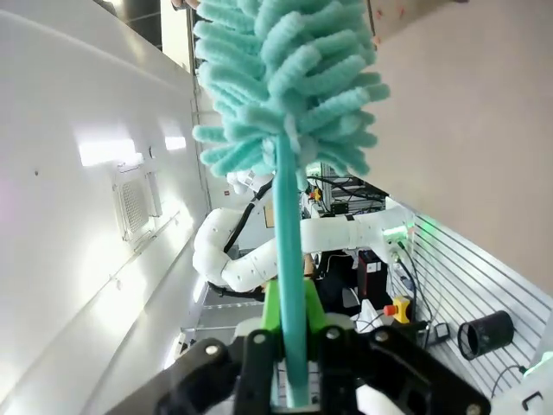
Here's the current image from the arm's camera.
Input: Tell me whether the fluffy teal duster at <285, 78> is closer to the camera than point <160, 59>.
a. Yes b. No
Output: a
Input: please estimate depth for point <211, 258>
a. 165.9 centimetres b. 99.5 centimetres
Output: b
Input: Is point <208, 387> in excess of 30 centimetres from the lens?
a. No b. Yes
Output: a
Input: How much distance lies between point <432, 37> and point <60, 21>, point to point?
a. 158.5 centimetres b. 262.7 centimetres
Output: b
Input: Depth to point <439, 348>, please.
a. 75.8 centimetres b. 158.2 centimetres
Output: a
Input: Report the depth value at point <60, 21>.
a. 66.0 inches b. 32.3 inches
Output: a
